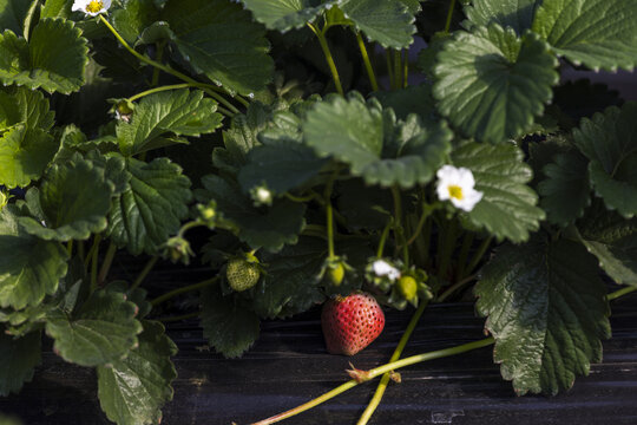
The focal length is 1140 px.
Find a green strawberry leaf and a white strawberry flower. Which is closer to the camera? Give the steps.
Green strawberry leaf: at (544, 313), depth ≈ 61.9 cm
White strawberry flower: at (458, 187), depth ≈ 55.6 cm
Depths: 55.6 < 61.9
Closer: white strawberry flower
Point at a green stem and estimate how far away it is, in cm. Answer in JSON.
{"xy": [169, 69], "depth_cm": 67.1}
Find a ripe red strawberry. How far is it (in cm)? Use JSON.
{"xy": [350, 322], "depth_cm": 63.6}
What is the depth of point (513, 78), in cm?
57.9
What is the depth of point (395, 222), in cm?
59.7
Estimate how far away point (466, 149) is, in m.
0.58
